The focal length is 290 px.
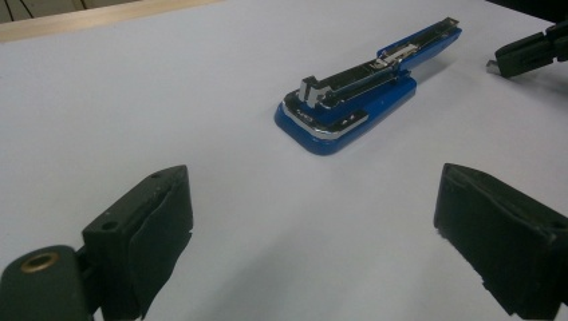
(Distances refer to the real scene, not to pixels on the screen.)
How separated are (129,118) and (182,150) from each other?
0.05m

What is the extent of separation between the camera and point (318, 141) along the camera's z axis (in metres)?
0.20

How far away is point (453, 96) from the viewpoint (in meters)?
0.27

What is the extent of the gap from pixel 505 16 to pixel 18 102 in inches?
22.94

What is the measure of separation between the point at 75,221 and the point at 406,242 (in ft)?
0.60

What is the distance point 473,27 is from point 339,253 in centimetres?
39.2

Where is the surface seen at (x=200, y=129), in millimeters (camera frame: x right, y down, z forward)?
(-61, -23, 210)

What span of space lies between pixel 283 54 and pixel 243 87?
71mm

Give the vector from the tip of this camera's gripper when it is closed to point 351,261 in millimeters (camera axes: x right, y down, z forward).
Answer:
(26, 46, 41)

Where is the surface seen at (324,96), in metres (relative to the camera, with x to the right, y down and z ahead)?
(0.028, -0.044, 0.200)

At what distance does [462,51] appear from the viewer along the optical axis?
1.098 ft

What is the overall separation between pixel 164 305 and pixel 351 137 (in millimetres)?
155

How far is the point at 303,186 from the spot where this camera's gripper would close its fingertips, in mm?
72

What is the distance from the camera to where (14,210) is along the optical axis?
0.511 feet

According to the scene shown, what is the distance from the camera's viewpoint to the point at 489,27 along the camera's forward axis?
390mm

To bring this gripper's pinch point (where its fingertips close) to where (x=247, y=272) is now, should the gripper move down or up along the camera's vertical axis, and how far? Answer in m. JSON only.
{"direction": "down", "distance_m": 0.049}

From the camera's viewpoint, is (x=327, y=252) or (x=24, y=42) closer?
(x=327, y=252)

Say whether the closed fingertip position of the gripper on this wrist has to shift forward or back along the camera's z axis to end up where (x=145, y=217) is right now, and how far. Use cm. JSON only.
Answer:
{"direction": "back", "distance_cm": 4.6}

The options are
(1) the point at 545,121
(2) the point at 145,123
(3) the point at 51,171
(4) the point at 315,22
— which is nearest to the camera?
(3) the point at 51,171

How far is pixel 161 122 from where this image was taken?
0.21 metres

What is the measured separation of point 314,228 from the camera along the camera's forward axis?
0.544 feet

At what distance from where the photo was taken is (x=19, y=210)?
156 millimetres

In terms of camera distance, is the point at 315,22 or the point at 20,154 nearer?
the point at 20,154

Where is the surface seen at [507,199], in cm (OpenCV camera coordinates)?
(5.4, 1.0, 7.0)

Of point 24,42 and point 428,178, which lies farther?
point 24,42

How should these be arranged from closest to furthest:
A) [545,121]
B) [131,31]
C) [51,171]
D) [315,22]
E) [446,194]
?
[446,194] < [51,171] < [545,121] < [131,31] < [315,22]

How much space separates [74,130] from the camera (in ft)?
0.65
